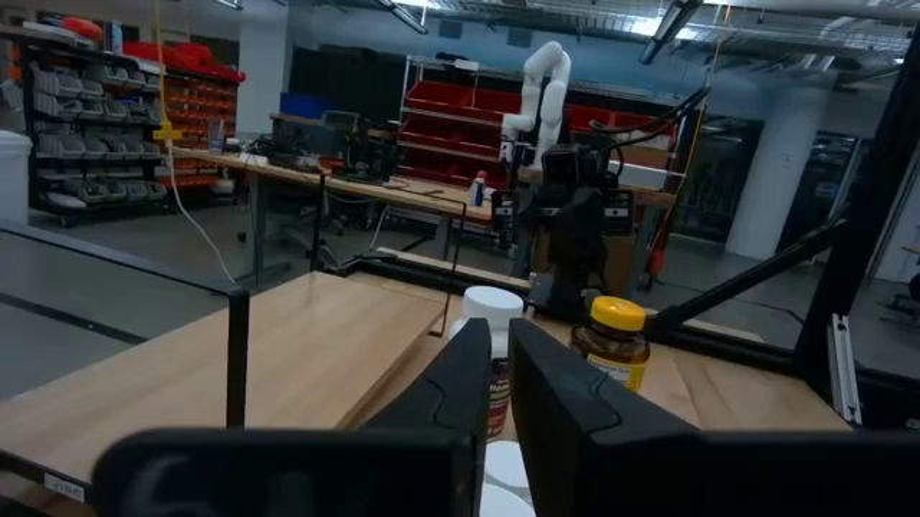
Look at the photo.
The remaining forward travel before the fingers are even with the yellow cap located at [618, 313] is 274mm.
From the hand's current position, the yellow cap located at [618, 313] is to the right.
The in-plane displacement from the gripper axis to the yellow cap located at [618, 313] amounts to 126mm to the right and 126mm down.
